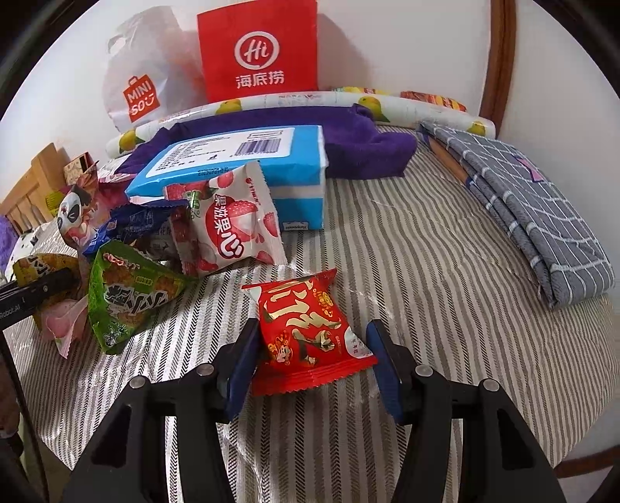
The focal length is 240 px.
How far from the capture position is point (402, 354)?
8.1 centimetres

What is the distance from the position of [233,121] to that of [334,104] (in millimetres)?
179

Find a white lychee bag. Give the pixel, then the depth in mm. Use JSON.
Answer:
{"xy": [232, 228], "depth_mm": 138}

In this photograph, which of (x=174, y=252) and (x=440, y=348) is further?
(x=174, y=252)

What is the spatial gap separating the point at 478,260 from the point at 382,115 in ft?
1.090

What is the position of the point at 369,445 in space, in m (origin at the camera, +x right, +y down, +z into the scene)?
(0.025, 0.085, 0.085)

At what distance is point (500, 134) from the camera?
1.428 feet

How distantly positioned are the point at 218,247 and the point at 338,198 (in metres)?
0.118

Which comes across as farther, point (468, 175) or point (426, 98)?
point (426, 98)

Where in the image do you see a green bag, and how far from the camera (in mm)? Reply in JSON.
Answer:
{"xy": [127, 293], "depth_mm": 100}

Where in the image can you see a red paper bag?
(257, 50)

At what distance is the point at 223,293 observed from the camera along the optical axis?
0.141 metres

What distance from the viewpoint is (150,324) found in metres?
0.124

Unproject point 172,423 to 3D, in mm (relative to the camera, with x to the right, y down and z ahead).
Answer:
(-74, 83, 86)

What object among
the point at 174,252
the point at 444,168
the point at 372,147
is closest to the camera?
the point at 174,252

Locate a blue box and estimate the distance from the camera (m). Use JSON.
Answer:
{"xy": [294, 169], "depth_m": 0.138}

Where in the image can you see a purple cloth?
(367, 139)

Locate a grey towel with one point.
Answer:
(541, 216)

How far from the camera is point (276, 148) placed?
147 mm

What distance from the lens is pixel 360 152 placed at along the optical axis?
210 millimetres

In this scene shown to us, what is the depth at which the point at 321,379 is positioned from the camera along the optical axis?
0.087 m

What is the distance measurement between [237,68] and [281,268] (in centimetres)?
43.3

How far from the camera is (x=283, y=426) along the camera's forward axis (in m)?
0.092
